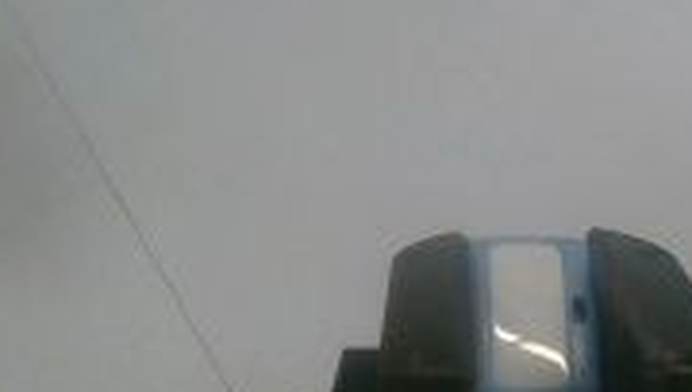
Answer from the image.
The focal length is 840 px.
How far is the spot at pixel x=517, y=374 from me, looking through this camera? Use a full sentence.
The spot at pixel x=517, y=374 lies at roughly 8.5 centimetres from the camera.

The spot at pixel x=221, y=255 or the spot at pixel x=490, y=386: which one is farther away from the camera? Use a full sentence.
From the camera's viewpoint, the farther of the spot at pixel x=221, y=255 and the spot at pixel x=490, y=386 is the spot at pixel x=221, y=255.

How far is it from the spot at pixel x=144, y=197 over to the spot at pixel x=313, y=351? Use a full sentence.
The actual distance between the spot at pixel x=144, y=197 and the spot at pixel x=313, y=351 is close to 7.7 centimetres.

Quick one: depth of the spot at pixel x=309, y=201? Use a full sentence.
The spot at pixel x=309, y=201 appears at a camera distance of 23.8 centimetres.

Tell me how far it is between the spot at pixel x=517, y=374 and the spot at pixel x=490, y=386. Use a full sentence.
The real-world distance between the spot at pixel x=517, y=374 and the spot at pixel x=490, y=386 is approximately 0.3 centimetres.

